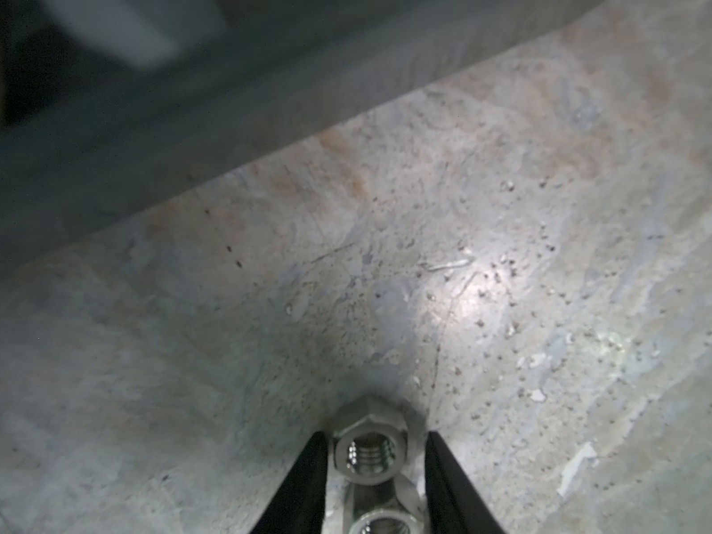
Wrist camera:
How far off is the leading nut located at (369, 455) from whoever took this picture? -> Approximately 9.0 centimeters
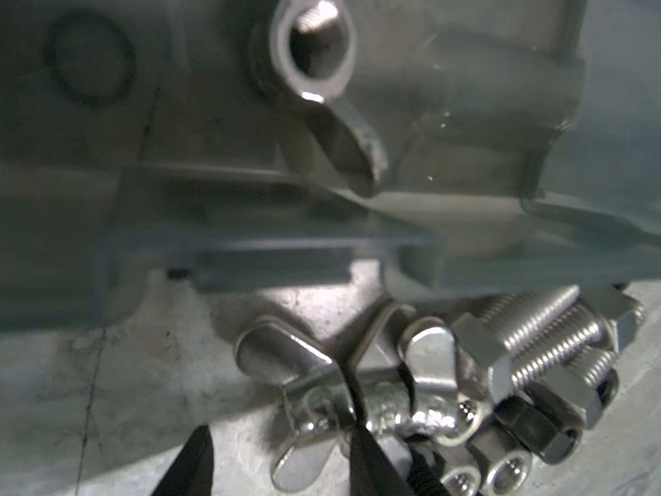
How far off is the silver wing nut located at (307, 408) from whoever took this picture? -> Approximately 9.3 centimeters
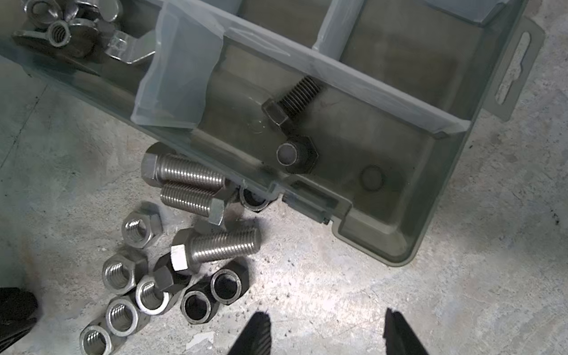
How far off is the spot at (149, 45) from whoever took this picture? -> Approximately 19.7 centimeters
